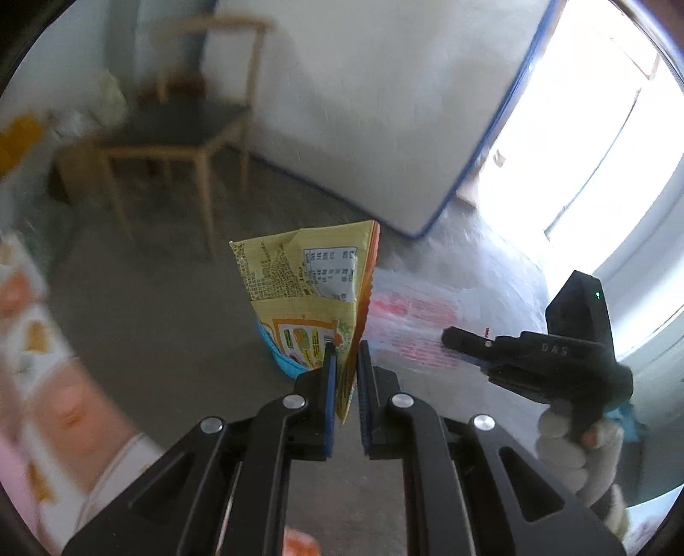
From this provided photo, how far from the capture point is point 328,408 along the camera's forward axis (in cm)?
7.7

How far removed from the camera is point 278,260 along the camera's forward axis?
12.2 centimetres

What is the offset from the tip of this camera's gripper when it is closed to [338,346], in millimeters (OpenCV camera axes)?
(-2, -9, -17)

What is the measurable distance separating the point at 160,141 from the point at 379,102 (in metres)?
0.720

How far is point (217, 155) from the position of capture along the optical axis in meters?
1.089

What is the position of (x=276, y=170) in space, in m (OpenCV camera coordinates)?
(-0.309, -0.547, 1.117)

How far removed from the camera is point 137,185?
0.834 metres

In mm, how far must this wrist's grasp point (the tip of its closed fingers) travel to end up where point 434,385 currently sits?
690

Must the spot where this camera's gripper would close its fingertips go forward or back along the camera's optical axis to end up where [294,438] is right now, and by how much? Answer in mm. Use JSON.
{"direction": "back", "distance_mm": 66}

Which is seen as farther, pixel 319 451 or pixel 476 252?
pixel 476 252

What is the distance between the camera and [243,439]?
2.58 inches

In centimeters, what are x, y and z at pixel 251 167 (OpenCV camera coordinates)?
(-42.2, -55.4, 107.6)

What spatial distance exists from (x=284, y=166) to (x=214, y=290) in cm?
69.5

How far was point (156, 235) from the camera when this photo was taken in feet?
2.398

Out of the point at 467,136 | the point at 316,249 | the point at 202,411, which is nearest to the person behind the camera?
the point at 316,249

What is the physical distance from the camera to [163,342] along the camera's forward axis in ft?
1.813

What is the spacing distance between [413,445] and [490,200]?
206.2 cm

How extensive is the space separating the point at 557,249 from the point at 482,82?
1.819 metres

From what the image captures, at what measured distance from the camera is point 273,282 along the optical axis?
12.5cm

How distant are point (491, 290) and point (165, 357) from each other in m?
1.225

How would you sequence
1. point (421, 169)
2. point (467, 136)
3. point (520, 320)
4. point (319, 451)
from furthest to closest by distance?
point (520, 320) > point (421, 169) > point (467, 136) > point (319, 451)

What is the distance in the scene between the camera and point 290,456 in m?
0.062

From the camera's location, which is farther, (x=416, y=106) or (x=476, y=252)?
(x=476, y=252)

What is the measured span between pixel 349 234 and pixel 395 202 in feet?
3.188

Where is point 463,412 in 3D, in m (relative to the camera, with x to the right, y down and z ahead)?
(0.368, 0.381, 0.676)

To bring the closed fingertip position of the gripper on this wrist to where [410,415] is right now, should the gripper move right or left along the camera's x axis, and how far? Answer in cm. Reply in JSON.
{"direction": "right", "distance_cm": 2.0}

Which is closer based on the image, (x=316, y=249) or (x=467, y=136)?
(x=316, y=249)
